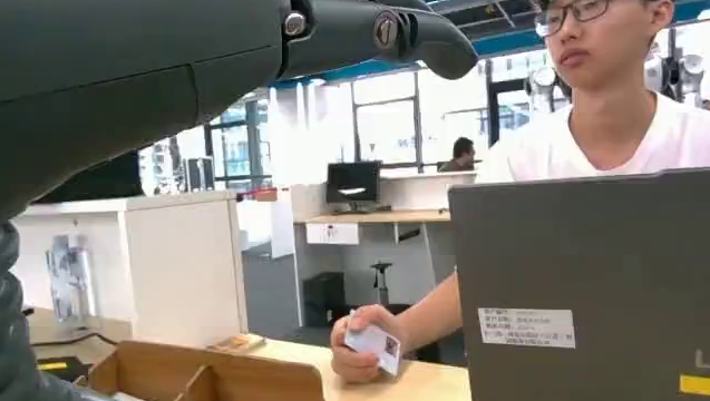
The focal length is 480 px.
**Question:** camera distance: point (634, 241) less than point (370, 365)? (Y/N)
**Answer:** Y

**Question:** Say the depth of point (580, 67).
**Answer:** About 25.6 inches

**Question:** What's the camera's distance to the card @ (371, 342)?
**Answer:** About 23.7 inches

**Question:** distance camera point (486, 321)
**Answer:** About 13.6 inches

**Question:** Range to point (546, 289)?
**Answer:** About 12.5 inches

